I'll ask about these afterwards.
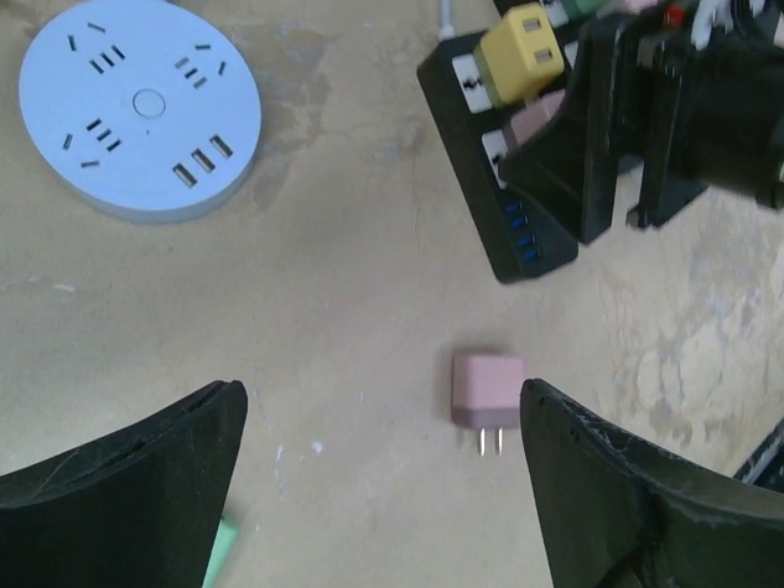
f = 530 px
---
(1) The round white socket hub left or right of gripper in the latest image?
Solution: left
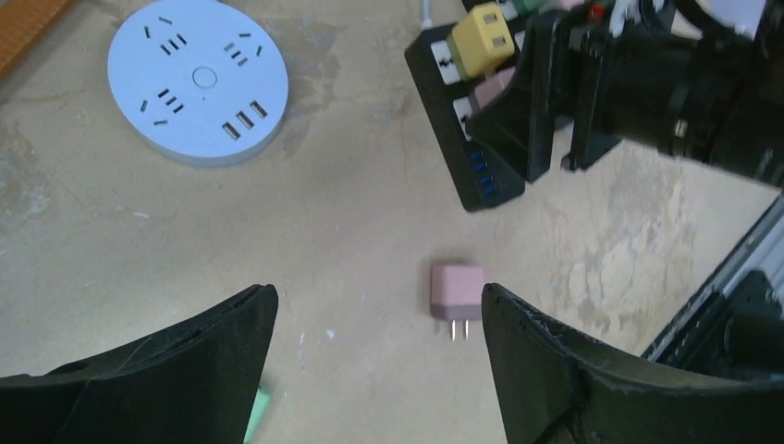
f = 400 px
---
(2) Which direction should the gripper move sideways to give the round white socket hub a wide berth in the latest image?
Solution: right
